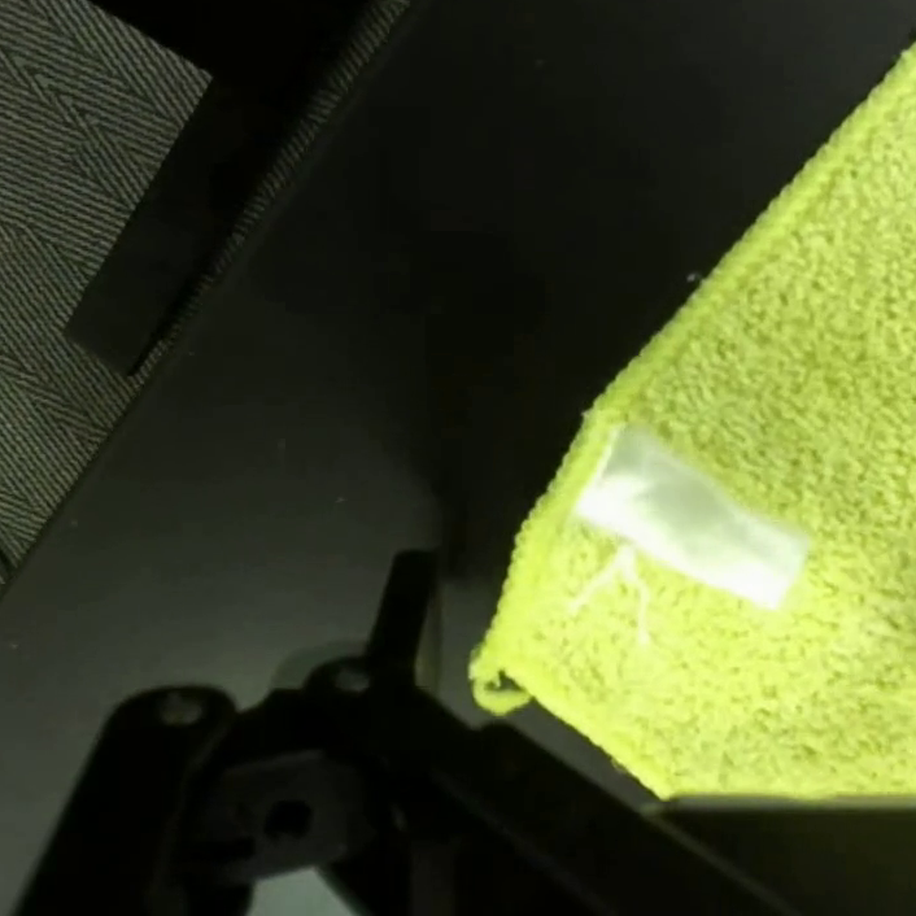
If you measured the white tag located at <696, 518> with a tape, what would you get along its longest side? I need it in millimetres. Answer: Around 39 millimetres.
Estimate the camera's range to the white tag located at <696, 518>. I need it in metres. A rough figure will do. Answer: Around 0.16 metres.
